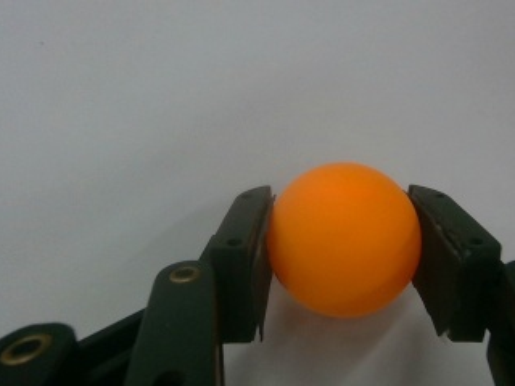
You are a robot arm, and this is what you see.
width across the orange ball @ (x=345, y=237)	3.3 centimeters
